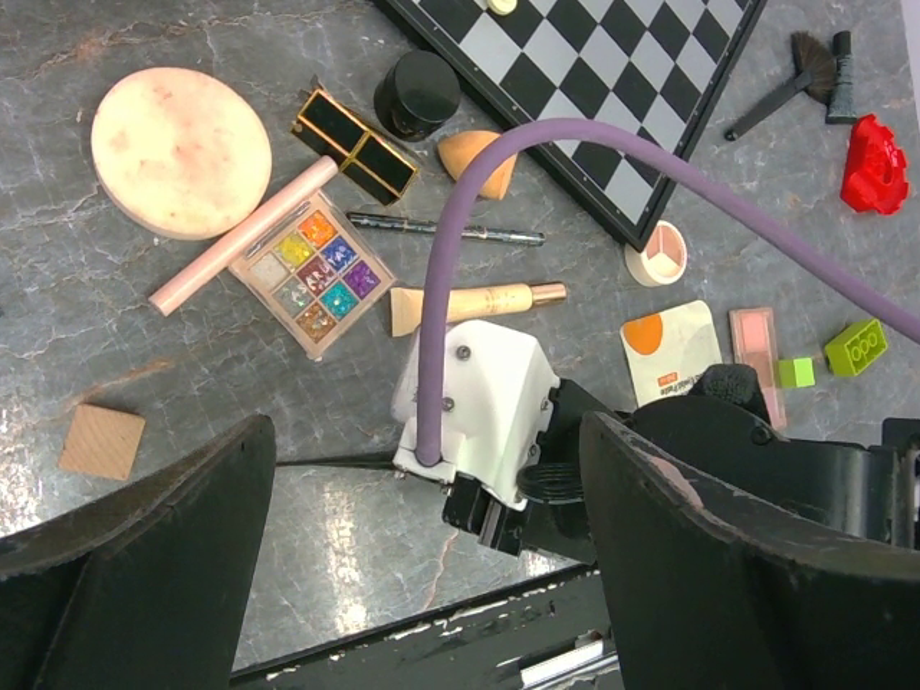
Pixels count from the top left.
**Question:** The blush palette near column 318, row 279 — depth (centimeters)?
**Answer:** 35.6cm.

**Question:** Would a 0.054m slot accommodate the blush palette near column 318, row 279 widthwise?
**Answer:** No.

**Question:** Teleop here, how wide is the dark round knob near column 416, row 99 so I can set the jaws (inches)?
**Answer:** 2.1in.

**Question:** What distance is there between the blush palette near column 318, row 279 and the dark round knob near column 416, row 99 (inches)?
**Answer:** 4.7in.

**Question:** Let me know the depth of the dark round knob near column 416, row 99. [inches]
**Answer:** 14.3in.

